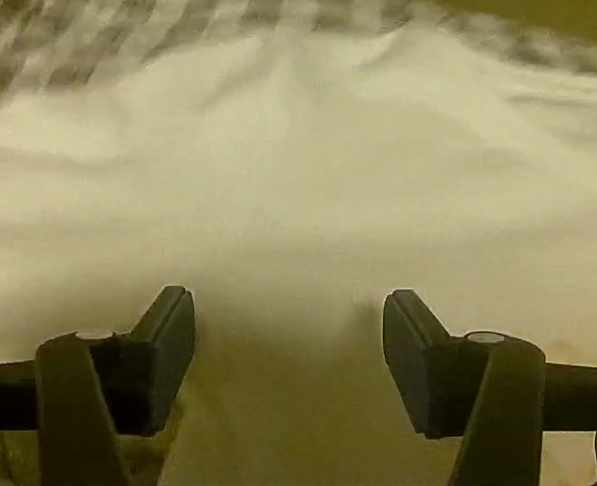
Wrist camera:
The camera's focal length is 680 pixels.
The image puts the spot at pixel (40, 215) at a depth of 21.1 centimetres.
Of the spot at pixel (579, 453) and the spot at pixel (60, 102), the camera is closer to the spot at pixel (579, 453).
From the look of it, the spot at pixel (240, 453) is 16.8 centimetres from the camera.
Comparing the spot at pixel (68, 279) and the spot at pixel (55, 443), the more distant object is the spot at pixel (68, 279).
The spot at pixel (547, 386) has a depth from the camera of 9.7 centimetres.
As the crow flies, the spot at pixel (60, 102) to the spot at pixel (55, 443) is 18.8 centimetres.
The distance separating the spot at pixel (547, 386) and the spot at pixel (579, 453) is roughly 9.8 centimetres.
